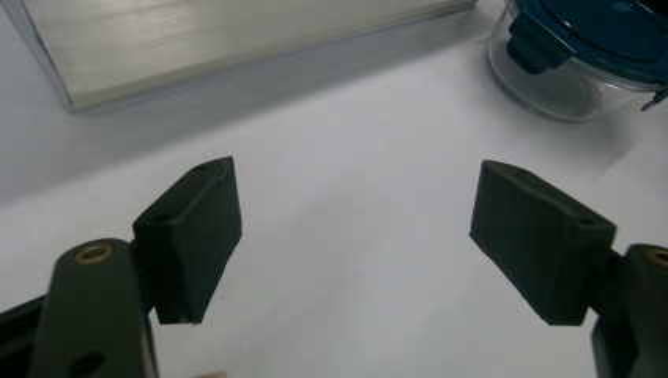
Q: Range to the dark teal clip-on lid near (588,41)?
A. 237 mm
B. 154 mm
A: A
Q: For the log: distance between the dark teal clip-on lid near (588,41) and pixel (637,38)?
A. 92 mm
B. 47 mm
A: B
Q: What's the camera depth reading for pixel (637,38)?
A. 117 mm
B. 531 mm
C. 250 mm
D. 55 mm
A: C
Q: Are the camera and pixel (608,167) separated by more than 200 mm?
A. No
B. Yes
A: B
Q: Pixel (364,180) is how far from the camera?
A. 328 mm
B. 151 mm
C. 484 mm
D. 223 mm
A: D
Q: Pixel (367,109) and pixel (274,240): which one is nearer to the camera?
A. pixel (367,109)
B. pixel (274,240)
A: B
